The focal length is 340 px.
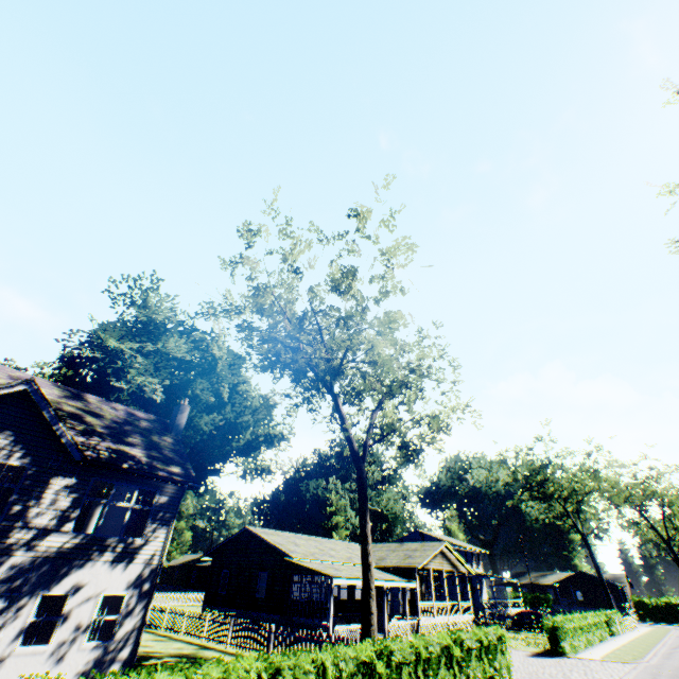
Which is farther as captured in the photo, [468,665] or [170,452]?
[170,452]

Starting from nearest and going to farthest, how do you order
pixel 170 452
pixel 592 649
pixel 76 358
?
pixel 170 452 < pixel 592 649 < pixel 76 358

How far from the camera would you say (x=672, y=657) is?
2261cm

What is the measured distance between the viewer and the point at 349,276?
59.1 ft

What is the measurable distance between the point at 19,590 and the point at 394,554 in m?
28.8

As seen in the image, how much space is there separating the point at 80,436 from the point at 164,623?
1665 cm

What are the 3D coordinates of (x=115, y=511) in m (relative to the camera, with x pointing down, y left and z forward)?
(10.36, 13.49, 20.41)

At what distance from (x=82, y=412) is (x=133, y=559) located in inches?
302

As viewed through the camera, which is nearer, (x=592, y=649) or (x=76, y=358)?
(x=592, y=649)

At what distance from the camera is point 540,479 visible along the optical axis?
158 ft

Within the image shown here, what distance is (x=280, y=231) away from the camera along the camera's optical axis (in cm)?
2062

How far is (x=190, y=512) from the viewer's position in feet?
253

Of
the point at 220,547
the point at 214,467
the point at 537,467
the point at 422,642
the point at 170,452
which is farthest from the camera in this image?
the point at 214,467

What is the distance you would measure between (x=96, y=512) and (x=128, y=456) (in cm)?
994

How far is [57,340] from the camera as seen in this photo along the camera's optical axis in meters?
35.3

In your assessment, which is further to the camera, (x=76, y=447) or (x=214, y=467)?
(x=214, y=467)

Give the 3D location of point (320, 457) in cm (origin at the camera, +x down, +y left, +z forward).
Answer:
(2485, 390, 7131)

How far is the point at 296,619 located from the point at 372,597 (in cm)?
1092

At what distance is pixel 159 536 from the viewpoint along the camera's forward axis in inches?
599

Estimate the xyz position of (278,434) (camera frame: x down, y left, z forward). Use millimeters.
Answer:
(15392, 9888, 55031)

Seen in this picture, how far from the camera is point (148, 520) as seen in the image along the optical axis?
15.1 m

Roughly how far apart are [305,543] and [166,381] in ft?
89.8

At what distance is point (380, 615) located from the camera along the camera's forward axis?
28.8m
